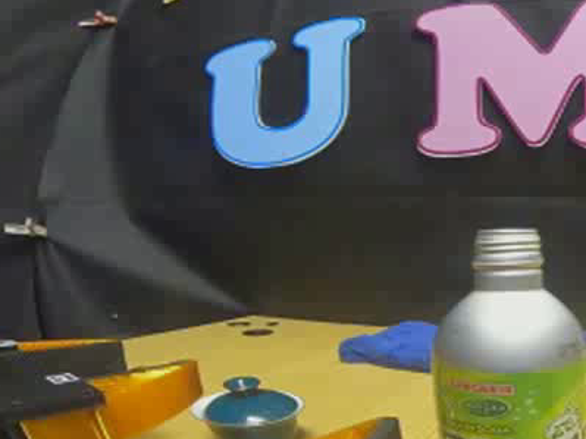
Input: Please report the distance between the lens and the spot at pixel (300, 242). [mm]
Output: I'd say 804 millimeters.
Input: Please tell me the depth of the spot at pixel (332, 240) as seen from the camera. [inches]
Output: It's about 30.3 inches away.
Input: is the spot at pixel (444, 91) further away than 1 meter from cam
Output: nope
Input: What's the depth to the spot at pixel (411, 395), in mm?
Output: Roughly 444 millimeters from the viewpoint.
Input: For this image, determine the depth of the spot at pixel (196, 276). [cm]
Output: It's 87.7 centimeters away.
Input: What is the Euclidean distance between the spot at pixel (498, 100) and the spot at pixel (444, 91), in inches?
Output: I get 3.3 inches.
